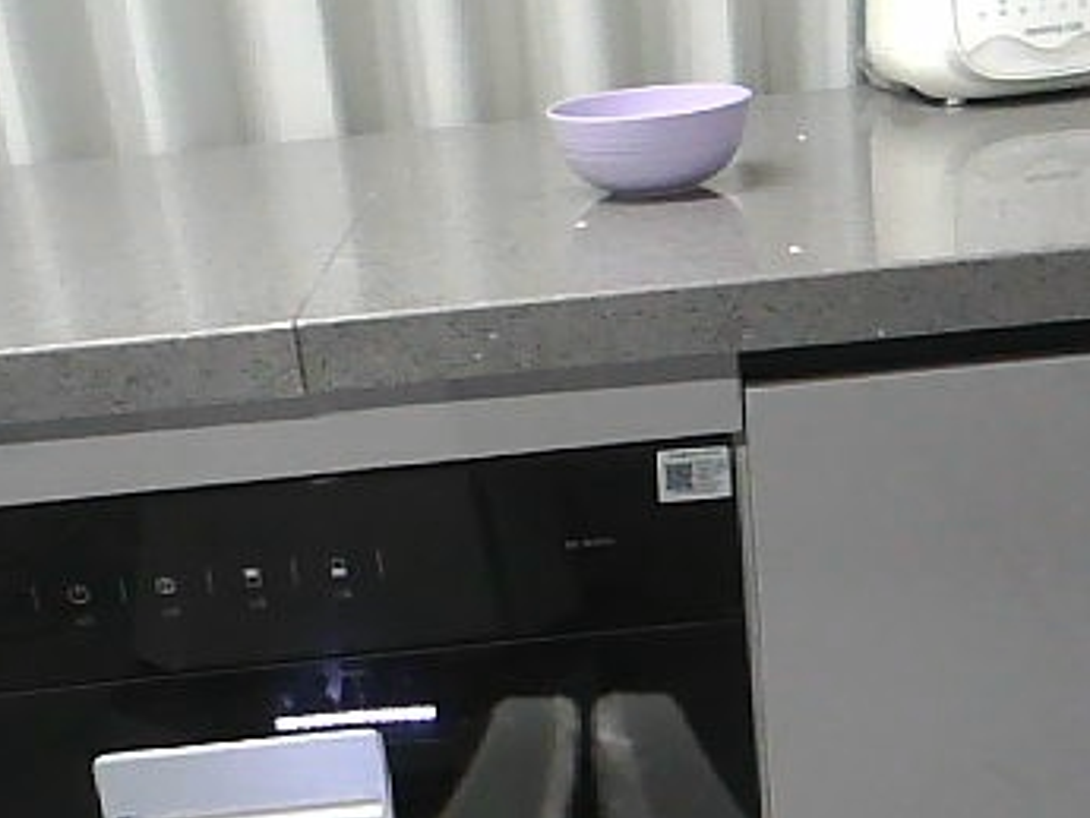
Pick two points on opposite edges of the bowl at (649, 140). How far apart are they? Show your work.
Real span ≈ 11.5 cm
Edge pixels: (560, 147), (739, 133)
Apparent span = sqrt((739 - 560)^2 + (147 - 133)^2) = 180 px
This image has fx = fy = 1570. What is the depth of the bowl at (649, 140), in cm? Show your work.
Distance = focal length * real span / apparent span = 1570 * 11.5 / 180 = 100.3 cm
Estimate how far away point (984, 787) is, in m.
0.929
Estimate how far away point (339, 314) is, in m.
0.816
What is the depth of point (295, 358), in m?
0.812
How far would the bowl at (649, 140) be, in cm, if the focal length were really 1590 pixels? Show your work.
Distance = focal length * real span / apparent span = 1590 * 11.5 / 180 = 101.6 cm
